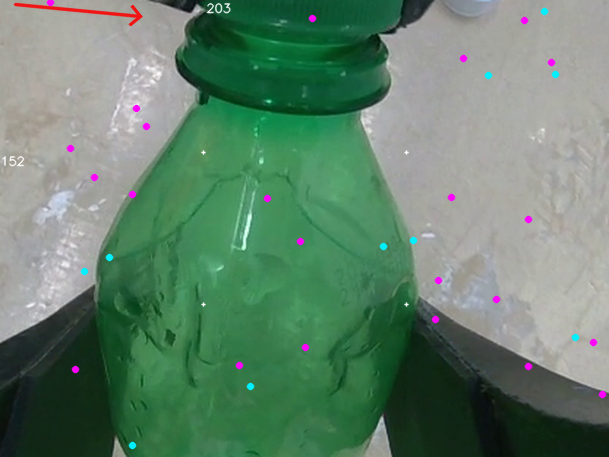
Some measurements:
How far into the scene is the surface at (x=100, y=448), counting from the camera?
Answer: 0.114 m
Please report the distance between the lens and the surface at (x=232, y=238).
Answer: 0.089 m
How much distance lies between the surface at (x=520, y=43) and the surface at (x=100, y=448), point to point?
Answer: 0.277 m
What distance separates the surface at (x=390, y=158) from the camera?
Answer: 0.279 m
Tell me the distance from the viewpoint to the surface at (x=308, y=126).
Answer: 0.088 m
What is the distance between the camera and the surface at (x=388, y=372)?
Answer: 0.111 m
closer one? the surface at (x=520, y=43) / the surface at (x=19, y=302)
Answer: The surface at (x=19, y=302)
